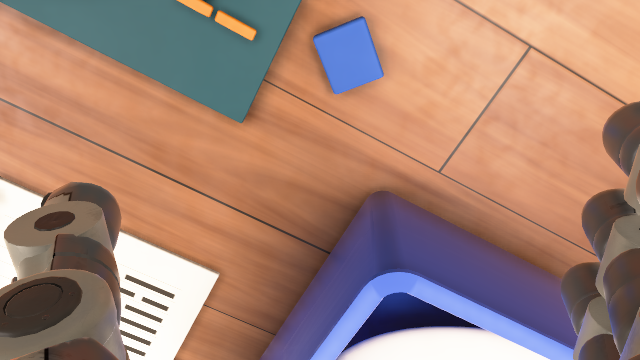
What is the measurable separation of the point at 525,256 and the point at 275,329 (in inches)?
11.87

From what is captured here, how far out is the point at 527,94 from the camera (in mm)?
415

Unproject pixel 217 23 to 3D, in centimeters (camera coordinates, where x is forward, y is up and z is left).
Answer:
(38.7, 13.4, 8.8)

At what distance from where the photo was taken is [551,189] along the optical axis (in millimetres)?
456

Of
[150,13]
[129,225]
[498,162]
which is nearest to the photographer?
[150,13]

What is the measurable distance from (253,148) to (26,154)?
9.24 inches

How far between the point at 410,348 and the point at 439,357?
30mm

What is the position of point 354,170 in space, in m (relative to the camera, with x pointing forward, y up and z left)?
(0.456, 0.010, -0.035)

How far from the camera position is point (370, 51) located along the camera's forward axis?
392 mm

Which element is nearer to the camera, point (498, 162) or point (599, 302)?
point (599, 302)

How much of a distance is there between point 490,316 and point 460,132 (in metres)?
0.180

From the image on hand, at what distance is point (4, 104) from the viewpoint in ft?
1.446

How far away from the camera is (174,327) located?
55.2 cm

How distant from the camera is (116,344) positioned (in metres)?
0.103

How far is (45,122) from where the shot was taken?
0.447m

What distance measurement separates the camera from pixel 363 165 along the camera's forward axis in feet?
1.486

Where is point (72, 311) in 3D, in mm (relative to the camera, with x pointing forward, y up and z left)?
(95, -27, 52)

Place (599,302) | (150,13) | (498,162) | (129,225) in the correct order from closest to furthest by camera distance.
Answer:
1. (599,302)
2. (150,13)
3. (498,162)
4. (129,225)

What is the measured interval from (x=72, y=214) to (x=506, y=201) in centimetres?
42.3

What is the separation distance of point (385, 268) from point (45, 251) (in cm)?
25.2

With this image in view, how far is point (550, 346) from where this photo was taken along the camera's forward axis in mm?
336

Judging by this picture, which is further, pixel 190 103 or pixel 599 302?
pixel 190 103

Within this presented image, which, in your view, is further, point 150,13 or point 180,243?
point 180,243
